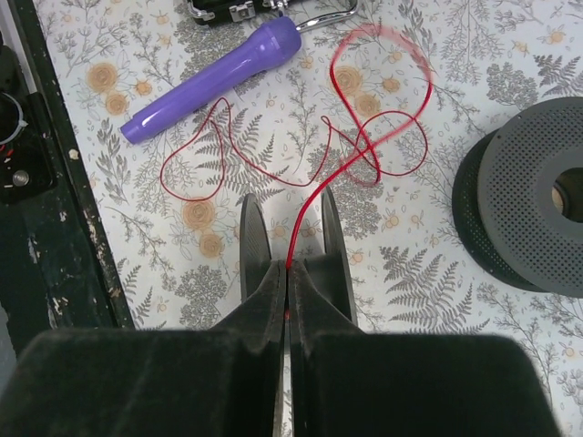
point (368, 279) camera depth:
16 in
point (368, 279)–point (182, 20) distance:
16 in
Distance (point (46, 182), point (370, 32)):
17 in
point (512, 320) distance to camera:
16 in
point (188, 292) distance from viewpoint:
16 in
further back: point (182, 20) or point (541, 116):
point (182, 20)
